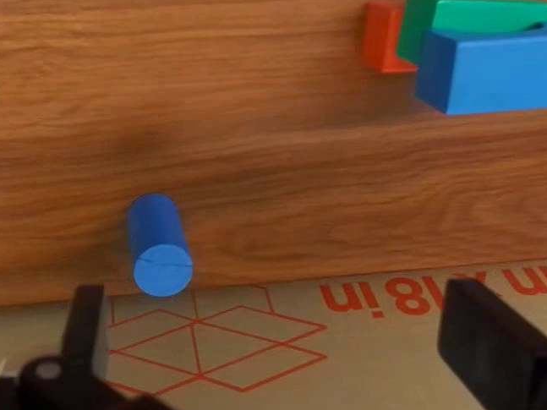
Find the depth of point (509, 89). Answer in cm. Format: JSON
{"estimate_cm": 26.5}

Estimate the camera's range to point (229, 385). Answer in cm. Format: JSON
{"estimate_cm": 33.7}

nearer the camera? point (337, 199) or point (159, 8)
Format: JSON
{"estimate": "point (159, 8)"}

